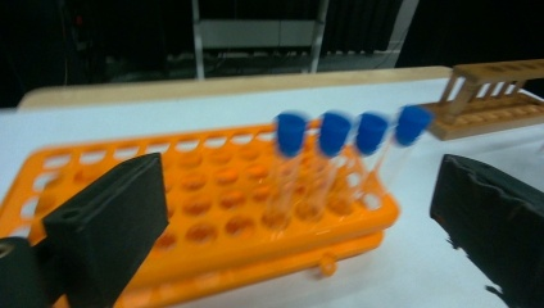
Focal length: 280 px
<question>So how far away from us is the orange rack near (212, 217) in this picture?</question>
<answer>About 16.9 centimeters.</answer>
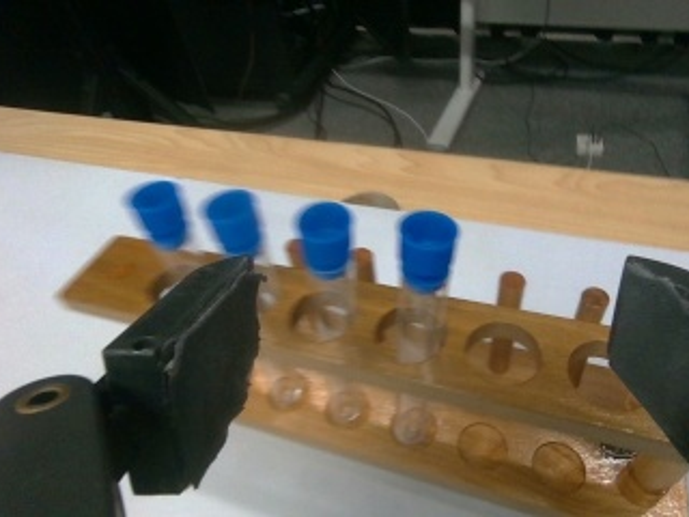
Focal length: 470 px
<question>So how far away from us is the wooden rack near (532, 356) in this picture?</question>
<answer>About 14.1 centimeters.</answer>
